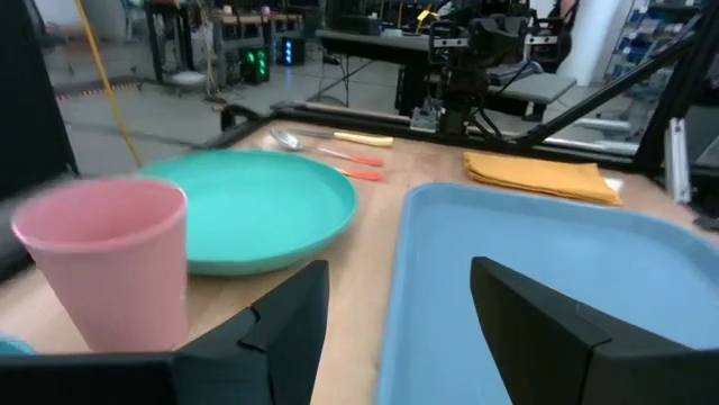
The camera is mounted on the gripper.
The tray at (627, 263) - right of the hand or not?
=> Yes
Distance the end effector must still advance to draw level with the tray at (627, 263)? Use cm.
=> Around 26.0 cm forward.
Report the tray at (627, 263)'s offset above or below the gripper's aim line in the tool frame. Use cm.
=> It's 14.2 cm down in the gripper's frame.
